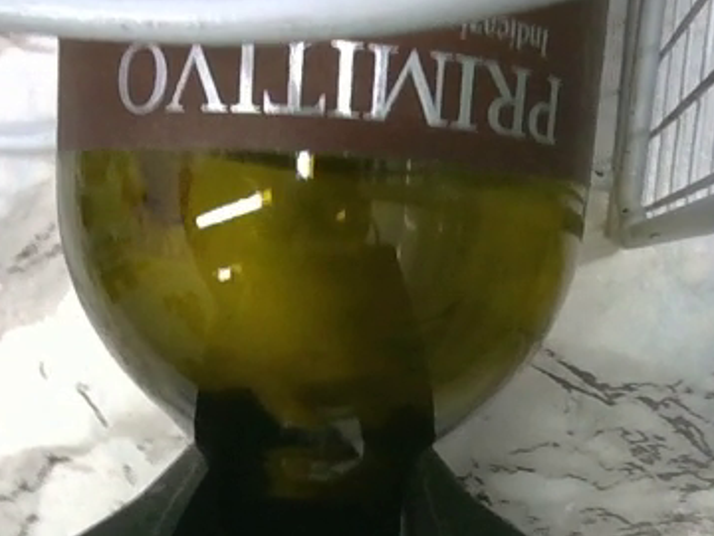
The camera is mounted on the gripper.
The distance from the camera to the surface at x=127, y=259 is 3.7 inches.
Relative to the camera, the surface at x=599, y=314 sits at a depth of 6.0 inches.
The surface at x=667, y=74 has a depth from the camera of 5.9 inches.
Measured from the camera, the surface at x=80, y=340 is 6.8 inches away.
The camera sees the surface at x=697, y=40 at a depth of 5.8 inches.
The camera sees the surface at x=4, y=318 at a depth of 6.9 inches.
